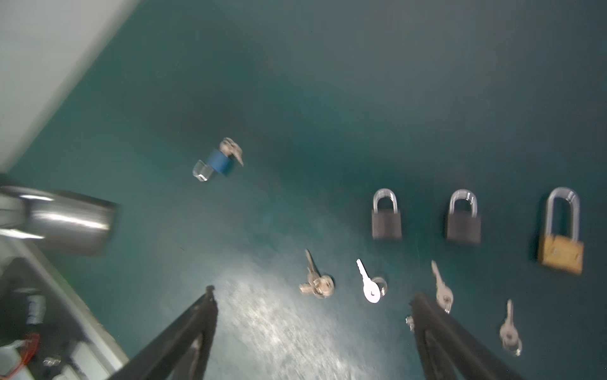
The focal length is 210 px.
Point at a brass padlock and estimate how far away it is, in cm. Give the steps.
Pixel: (560, 253)
Endpoints: (559, 269), (566, 187)
Apparent size = √((566 - 559)² + (269 - 187)²) = 82 px
Actual size ≈ 8.0 cm
Distance from the camera = focal length × actual size / apparent size = 210 × 8.0 / 82 = 20.5 cm
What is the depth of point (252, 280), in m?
0.262
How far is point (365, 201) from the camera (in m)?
0.260
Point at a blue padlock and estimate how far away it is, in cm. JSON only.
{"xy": [219, 161], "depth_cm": 30.5}
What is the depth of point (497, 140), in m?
0.248
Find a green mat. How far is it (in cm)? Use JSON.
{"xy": [328, 82], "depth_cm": 31.5}
